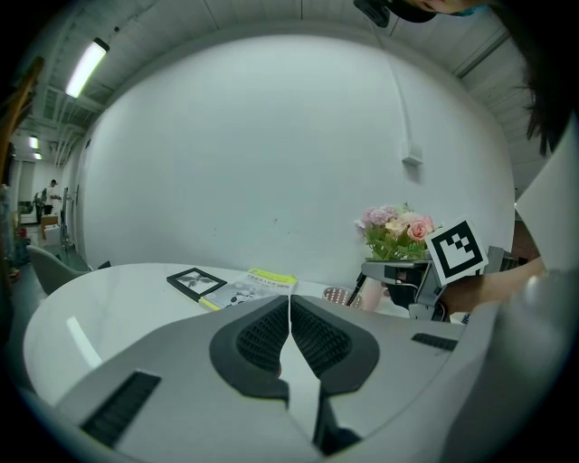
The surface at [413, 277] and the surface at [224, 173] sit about 64 cm from each other.
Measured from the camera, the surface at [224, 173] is 50 cm away.
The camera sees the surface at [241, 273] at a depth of 49 cm.
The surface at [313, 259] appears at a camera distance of 51 cm.
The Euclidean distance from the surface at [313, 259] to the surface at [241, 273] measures 28 cm.
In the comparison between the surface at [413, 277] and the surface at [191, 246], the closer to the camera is the surface at [413, 277].
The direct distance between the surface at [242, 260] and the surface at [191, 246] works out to 26 cm.
